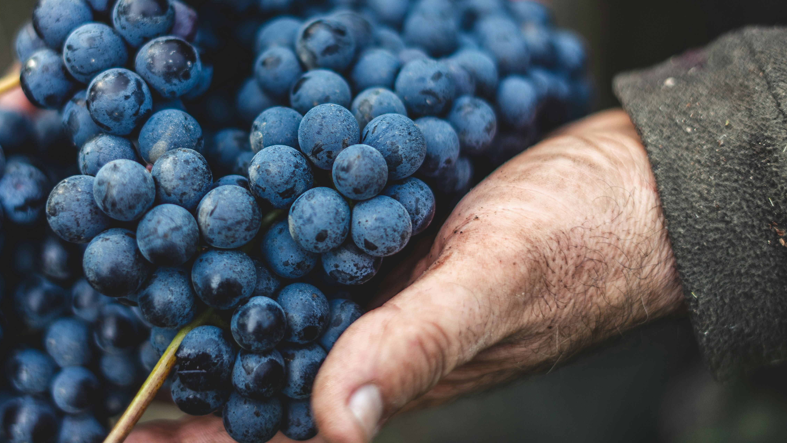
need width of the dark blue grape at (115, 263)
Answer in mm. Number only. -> 13
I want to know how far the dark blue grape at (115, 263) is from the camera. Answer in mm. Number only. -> 149
